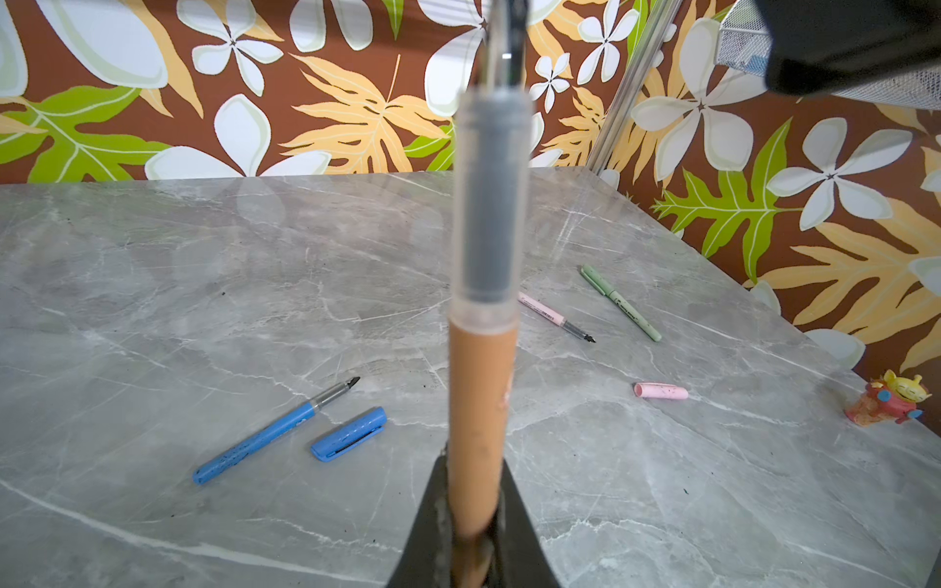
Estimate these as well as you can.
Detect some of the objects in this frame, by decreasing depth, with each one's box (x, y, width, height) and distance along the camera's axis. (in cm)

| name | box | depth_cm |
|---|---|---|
| green pen | [580, 265, 82, 77] | 48.0 |
| pink pen cap | [634, 382, 55, 18] | 35.1 |
| blue pen cap | [311, 407, 76, 55] | 25.2 |
| blue pen | [193, 377, 167, 108] | 22.6 |

